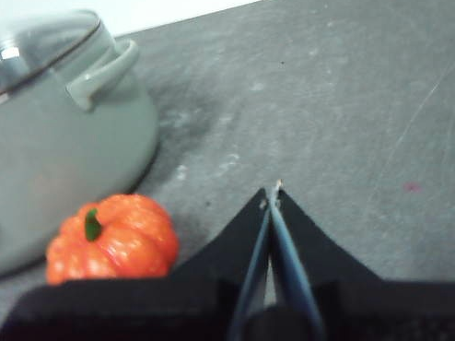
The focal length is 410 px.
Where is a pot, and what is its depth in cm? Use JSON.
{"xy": [64, 117], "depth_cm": 30.8}
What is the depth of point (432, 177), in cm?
29.0
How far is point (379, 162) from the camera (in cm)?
31.8
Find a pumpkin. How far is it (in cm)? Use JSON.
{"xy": [119, 237], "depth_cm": 25.9}
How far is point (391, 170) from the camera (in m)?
0.307
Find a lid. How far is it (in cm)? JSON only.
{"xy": [10, 52], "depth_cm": 44.5}
